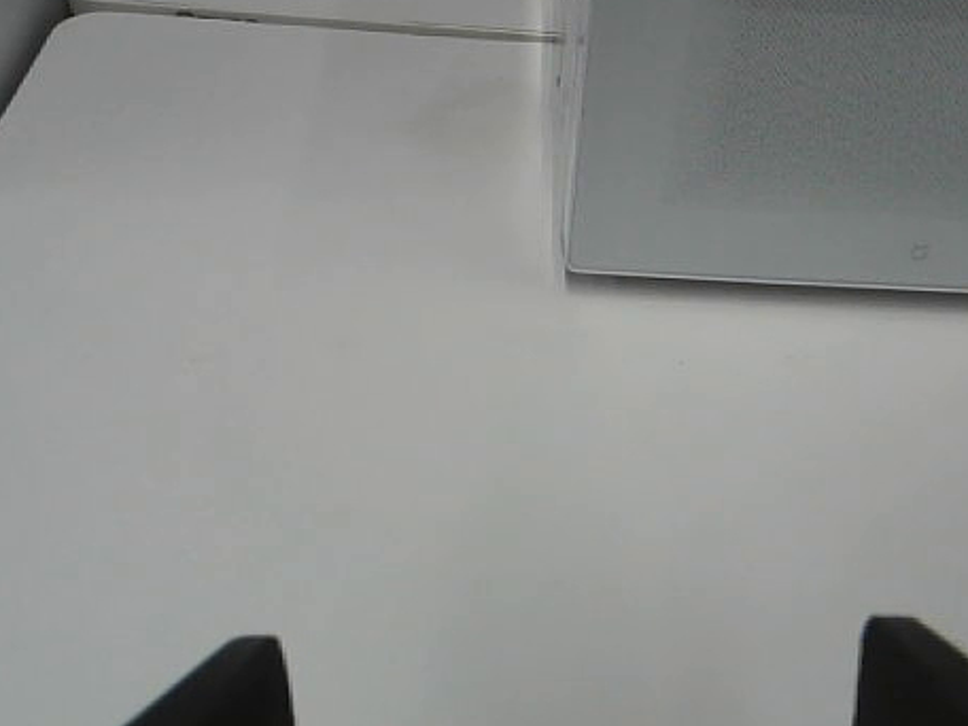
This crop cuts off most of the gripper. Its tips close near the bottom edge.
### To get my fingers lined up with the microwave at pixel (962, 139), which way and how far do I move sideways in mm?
right 178mm

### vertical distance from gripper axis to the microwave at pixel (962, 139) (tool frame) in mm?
up 34mm

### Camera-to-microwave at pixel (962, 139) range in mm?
479mm

